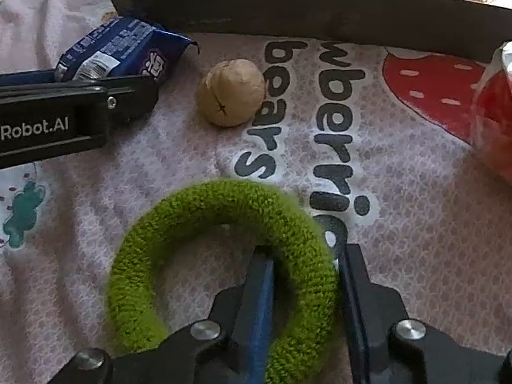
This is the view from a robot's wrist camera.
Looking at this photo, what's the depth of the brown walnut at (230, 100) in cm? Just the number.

16.5

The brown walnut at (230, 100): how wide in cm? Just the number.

3.2

